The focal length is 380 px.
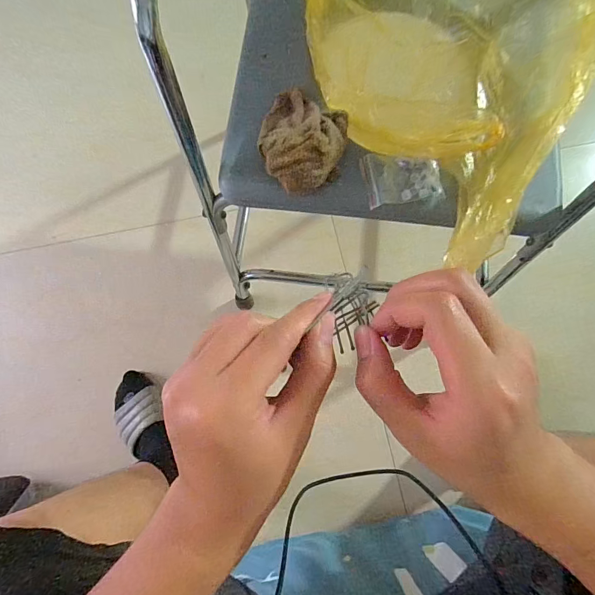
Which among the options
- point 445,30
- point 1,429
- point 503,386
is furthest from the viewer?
point 1,429

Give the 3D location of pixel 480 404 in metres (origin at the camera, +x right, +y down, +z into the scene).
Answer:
(0.081, 0.047, 0.168)

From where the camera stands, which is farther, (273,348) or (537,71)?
(537,71)

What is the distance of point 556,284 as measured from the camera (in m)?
0.829

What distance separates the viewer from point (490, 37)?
0.498m

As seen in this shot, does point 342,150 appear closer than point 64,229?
Yes

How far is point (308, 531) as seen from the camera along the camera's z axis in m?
0.752

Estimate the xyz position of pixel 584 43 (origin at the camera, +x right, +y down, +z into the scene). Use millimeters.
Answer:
(323, -286, 427)

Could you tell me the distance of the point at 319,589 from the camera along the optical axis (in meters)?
0.504

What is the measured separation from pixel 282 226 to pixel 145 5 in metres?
0.562

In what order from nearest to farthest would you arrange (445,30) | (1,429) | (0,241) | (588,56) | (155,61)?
(155,61) < (588,56) < (445,30) < (1,429) < (0,241)

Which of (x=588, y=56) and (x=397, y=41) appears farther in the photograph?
(x=397, y=41)

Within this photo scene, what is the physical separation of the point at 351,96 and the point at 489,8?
0.224 metres

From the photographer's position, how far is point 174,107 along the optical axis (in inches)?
15.35

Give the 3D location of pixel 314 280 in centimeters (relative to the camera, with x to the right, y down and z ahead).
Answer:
(3.3, -3.3, 70.7)

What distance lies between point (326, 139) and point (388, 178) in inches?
3.41

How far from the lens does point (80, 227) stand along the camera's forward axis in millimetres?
900

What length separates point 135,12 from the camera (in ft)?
1.049

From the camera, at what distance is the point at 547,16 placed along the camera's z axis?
0.461 metres

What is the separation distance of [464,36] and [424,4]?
80 mm

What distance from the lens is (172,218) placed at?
2.914 ft

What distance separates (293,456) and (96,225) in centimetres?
88.8

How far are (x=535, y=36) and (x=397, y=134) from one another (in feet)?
0.695
